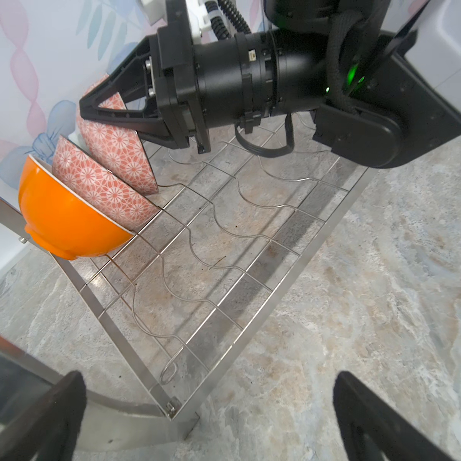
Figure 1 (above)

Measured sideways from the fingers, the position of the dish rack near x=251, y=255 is 4.6 centimetres to the right.
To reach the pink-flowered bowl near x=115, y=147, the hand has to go left.
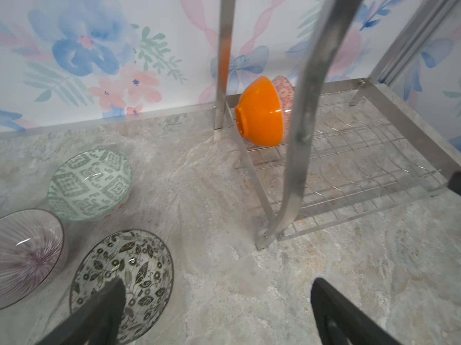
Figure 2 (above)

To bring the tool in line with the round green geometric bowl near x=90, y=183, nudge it left.
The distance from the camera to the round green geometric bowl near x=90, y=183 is 33.8 centimetres.
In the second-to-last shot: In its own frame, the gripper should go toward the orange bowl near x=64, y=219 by 12.4 centimetres to the left and 0.1 centimetres up.
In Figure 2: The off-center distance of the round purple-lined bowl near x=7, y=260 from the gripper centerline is 28.8 centimetres to the left.
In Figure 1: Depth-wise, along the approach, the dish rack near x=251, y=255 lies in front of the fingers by 18.1 centimetres.
